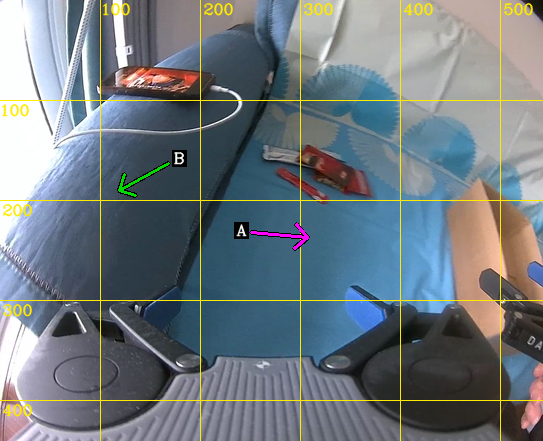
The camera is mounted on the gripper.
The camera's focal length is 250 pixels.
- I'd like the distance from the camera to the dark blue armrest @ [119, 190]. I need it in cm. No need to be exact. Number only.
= 21
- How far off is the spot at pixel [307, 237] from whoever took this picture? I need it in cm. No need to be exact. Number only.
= 41
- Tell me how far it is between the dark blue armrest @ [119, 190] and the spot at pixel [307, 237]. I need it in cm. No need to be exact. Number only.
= 29
